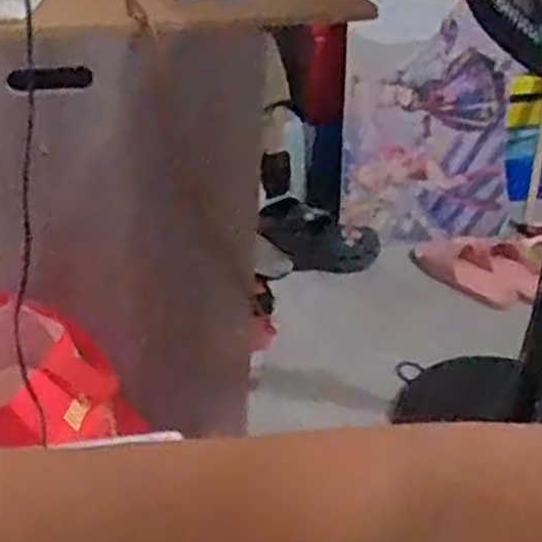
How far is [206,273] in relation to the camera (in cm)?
127.6

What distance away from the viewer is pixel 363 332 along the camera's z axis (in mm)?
1645

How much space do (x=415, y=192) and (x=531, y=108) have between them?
12.38 inches

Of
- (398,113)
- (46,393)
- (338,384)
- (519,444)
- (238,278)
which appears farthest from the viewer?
(398,113)

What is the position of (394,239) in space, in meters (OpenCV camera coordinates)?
(0.270, -0.073, 1.871)

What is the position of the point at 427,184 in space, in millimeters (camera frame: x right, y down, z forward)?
(341, -192, 1856)

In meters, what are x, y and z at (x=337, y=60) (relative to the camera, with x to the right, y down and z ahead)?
(0.142, -0.452, 1.766)

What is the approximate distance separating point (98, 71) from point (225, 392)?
571mm

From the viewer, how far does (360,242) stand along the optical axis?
1837mm

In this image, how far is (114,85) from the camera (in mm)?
1062

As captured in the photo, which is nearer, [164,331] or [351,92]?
[164,331]

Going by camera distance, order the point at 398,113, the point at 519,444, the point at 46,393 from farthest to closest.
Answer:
the point at 398,113 > the point at 46,393 > the point at 519,444

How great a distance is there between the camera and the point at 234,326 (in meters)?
1.31

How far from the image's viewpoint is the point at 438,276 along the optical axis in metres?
1.79

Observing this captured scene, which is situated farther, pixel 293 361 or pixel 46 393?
pixel 293 361

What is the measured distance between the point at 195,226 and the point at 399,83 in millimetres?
712

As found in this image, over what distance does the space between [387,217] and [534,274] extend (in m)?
0.32

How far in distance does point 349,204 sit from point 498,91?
15.53 inches

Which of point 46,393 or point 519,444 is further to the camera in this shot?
point 46,393

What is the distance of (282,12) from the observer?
117.4 centimetres

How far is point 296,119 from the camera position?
70.37 inches

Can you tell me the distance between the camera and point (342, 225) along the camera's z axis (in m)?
1.83

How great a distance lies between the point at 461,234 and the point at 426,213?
0.09 metres
